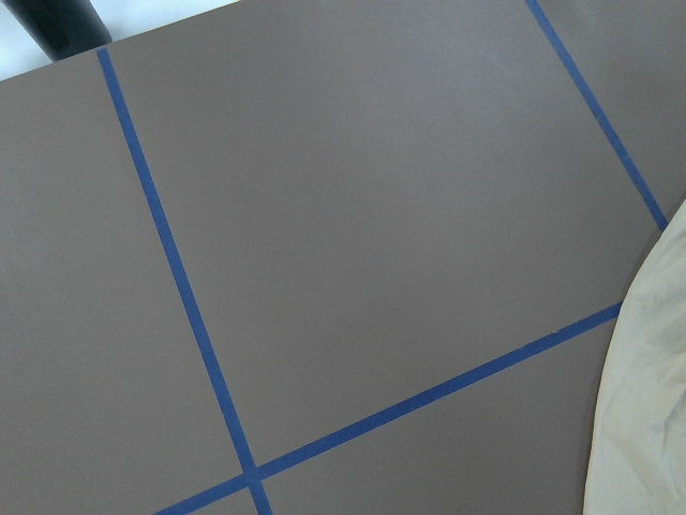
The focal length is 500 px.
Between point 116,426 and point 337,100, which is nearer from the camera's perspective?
point 116,426

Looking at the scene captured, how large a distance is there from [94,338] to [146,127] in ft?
0.616

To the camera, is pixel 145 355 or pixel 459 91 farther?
pixel 459 91

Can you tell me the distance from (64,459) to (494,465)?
32.8 centimetres

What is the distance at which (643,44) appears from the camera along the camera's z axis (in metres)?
0.480

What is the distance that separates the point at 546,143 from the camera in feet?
1.481

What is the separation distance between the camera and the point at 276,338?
15.84 inches

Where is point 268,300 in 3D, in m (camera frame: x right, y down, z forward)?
(-0.062, 0.033, 0.410)

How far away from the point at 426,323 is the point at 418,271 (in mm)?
43

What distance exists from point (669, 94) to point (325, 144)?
329 millimetres

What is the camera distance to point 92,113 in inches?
17.49

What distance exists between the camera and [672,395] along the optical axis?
393 millimetres

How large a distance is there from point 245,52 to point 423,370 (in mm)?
328

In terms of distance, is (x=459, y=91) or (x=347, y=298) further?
(x=459, y=91)

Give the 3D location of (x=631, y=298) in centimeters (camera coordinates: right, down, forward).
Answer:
(24.0, 3.2, 41.4)

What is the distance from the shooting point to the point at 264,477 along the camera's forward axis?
37.8cm

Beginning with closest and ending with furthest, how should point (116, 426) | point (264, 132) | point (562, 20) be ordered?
1. point (116, 426)
2. point (264, 132)
3. point (562, 20)

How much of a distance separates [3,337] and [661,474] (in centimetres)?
52.8

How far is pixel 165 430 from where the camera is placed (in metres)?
0.383

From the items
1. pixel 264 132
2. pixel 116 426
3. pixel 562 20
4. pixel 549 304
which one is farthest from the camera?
pixel 562 20

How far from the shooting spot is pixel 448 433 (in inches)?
15.32

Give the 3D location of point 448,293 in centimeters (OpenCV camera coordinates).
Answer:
(8.8, 2.7, 41.6)

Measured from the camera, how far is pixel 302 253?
1.378 feet
